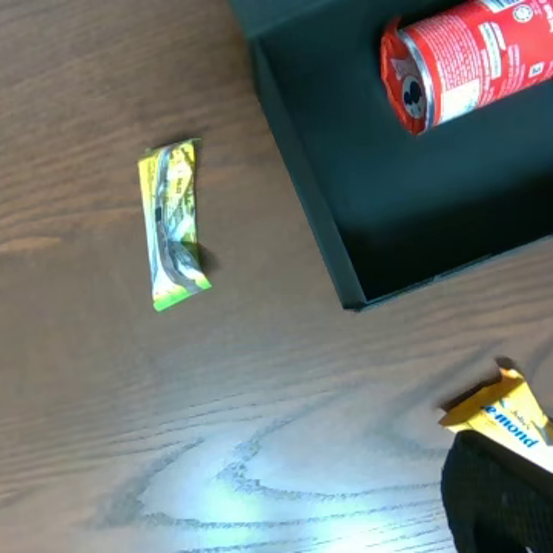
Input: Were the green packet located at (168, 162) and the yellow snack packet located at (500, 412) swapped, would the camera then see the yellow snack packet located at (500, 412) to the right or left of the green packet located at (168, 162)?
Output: left
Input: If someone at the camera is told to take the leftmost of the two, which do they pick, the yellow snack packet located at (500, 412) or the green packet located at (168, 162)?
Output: the green packet
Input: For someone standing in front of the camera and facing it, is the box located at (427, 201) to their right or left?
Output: left
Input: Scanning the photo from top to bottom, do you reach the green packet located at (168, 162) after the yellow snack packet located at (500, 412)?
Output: no
